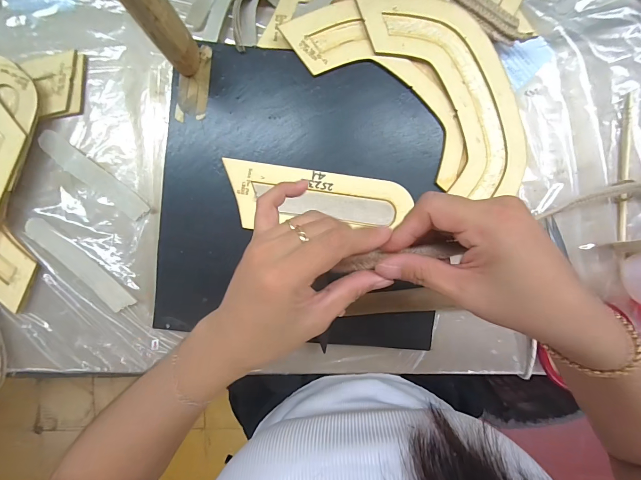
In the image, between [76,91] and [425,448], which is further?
[76,91]

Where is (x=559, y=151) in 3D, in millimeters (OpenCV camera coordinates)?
(270, -100, 344)

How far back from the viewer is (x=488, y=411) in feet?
2.44

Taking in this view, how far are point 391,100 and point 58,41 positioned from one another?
0.37m

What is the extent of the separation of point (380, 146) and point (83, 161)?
1.079 feet

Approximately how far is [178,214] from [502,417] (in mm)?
864

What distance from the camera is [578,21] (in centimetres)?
33.5

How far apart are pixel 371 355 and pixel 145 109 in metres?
0.38

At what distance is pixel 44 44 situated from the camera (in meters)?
0.33

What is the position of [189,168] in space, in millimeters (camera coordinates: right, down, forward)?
(-139, -76, 323)

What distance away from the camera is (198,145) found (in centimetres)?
32.2

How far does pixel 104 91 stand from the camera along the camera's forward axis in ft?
1.11

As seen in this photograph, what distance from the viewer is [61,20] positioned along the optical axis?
33.6cm

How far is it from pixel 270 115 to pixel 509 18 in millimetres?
274

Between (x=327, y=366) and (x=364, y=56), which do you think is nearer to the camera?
(x=364, y=56)

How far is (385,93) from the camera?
318 mm

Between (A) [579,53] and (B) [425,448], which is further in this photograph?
(A) [579,53]

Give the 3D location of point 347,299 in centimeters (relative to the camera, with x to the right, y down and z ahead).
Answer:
(1.7, 3.8, 19.6)

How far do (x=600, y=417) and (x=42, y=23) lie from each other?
2.125ft

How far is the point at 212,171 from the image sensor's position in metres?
0.32

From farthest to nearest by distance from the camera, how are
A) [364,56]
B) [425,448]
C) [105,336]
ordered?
1. [105,336]
2. [364,56]
3. [425,448]

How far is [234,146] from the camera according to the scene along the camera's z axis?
322 mm

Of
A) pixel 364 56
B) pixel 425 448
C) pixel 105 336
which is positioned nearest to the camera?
pixel 425 448
